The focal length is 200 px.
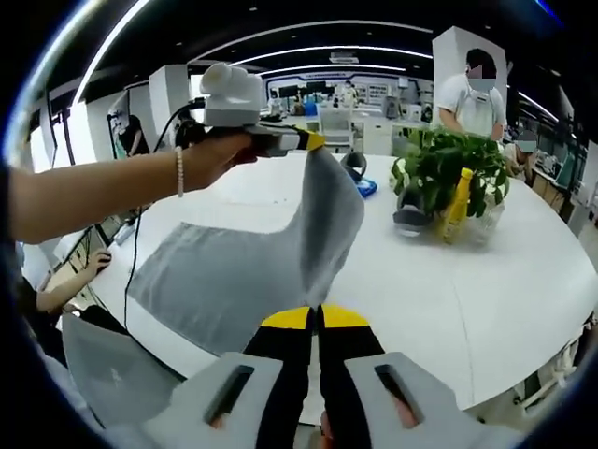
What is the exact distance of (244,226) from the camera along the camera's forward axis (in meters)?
0.577

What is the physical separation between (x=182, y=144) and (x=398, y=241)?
1.668ft

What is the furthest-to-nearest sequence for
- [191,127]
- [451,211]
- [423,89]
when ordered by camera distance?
[423,89] > [451,211] > [191,127]

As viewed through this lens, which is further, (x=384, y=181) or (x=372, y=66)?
(x=372, y=66)

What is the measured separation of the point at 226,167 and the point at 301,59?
7211mm

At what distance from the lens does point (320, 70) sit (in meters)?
5.357

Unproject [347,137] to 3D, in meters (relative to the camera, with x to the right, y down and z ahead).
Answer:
(0.535, -1.144, 2.622)

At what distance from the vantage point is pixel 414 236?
19.44 inches

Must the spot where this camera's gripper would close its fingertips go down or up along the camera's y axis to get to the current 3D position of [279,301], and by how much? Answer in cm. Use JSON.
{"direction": "down", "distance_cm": 10.8}

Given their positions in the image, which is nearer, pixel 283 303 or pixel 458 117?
pixel 283 303

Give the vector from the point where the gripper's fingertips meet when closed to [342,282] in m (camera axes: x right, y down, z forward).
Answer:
(0.057, 0.079, 0.266)

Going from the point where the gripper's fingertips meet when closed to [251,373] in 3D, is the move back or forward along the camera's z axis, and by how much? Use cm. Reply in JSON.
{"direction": "back", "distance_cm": 7.6}

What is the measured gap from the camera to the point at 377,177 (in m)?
0.825

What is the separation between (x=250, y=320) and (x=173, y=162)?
301mm

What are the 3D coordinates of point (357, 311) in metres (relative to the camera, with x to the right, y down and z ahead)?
(0.089, 0.175, 0.333)

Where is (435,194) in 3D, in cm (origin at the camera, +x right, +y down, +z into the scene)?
(31.3, -6.0, 41.6)

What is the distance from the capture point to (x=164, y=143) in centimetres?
316.1

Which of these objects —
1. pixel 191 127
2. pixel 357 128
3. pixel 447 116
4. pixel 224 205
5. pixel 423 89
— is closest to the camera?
pixel 191 127

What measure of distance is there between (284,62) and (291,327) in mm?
7474

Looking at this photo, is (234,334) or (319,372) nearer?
(319,372)

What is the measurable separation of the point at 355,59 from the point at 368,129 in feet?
14.624

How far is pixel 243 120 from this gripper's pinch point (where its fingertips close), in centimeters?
19.8

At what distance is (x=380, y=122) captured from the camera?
2478 millimetres

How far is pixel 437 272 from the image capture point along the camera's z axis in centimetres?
38.1

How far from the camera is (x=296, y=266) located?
0.440 m

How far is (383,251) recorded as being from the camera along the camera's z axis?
1.507 feet

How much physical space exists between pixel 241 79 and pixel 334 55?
676.1cm
